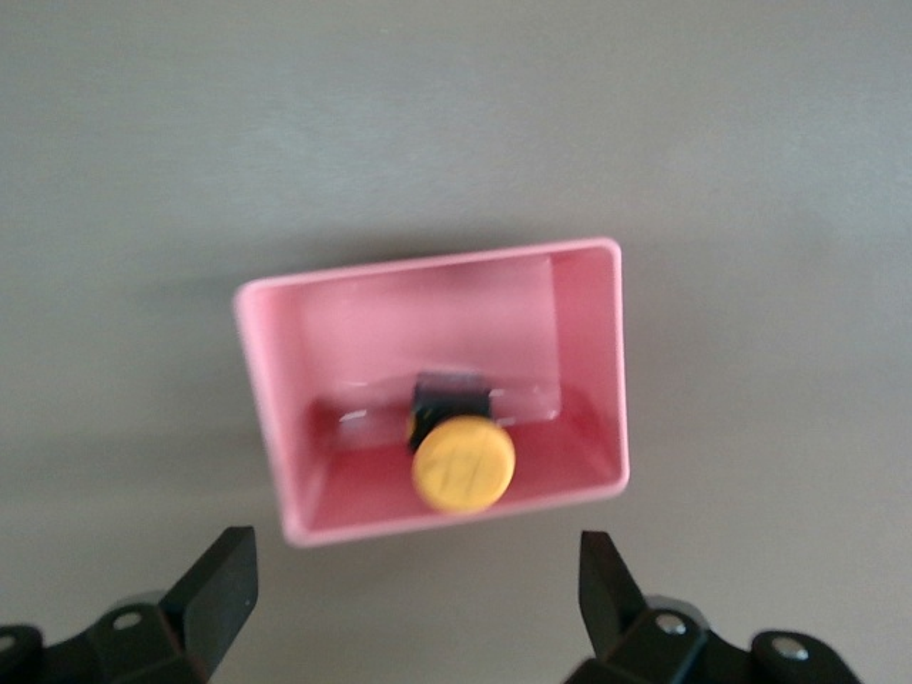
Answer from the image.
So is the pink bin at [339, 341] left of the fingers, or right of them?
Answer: Left
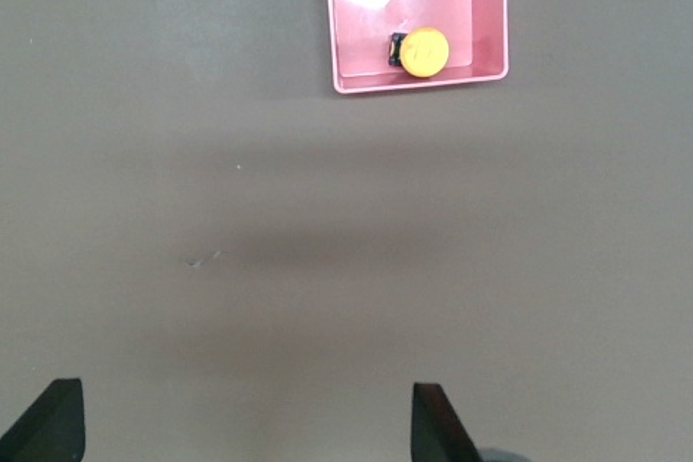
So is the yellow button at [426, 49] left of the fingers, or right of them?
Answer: Right
